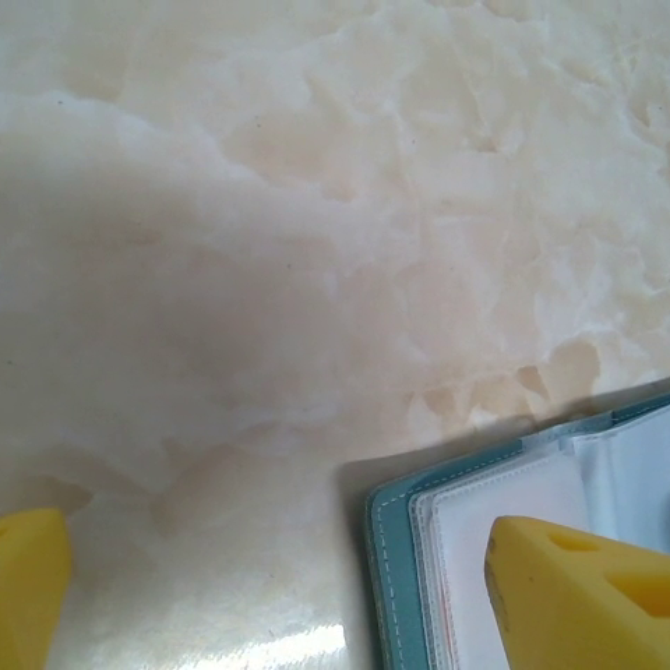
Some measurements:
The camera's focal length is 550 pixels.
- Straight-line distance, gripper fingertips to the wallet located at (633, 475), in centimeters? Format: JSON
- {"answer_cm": 13.5}
